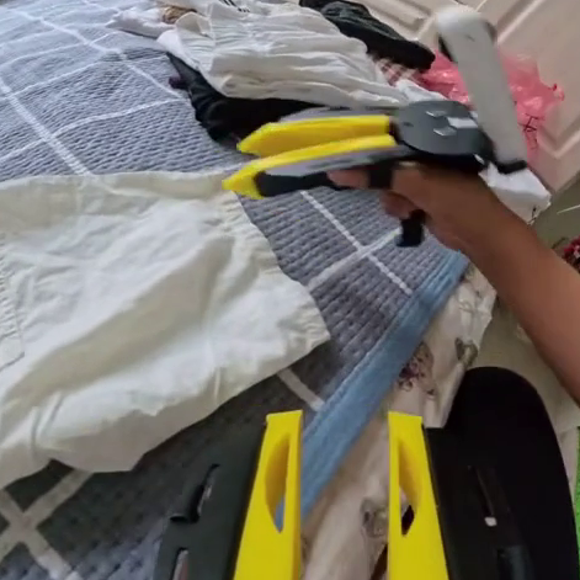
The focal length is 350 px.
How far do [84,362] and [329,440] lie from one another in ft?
0.510

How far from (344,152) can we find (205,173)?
0.172 meters

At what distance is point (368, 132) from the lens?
0.231m

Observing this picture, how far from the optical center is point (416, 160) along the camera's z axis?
0.705 ft

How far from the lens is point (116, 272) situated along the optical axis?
22.2 centimetres

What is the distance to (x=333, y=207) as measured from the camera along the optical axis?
0.386 metres

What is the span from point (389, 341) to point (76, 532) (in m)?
0.263

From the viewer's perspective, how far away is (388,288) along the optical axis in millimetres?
334

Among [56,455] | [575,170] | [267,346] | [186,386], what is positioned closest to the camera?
[56,455]

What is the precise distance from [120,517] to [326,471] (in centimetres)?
12.6

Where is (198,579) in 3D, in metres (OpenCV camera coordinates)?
(-0.022, 0.058, 0.054)

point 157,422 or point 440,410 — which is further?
point 440,410

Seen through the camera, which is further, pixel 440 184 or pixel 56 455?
pixel 440 184

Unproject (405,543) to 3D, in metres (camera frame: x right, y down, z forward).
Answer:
(0.025, 0.054, 0.058)

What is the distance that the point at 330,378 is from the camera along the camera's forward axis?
0.239 meters

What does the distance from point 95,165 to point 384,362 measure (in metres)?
0.319

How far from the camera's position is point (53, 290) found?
19.7cm

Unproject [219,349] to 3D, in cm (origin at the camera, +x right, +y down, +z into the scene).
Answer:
(-4.0, 3.1, 19.3)

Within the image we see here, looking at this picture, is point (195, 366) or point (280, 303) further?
point (280, 303)

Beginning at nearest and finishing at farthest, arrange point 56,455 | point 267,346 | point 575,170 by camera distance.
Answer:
1. point 56,455
2. point 267,346
3. point 575,170

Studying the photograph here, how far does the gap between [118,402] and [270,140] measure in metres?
0.191

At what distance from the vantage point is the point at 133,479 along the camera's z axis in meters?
0.152

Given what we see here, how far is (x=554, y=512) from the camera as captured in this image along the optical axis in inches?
8.68
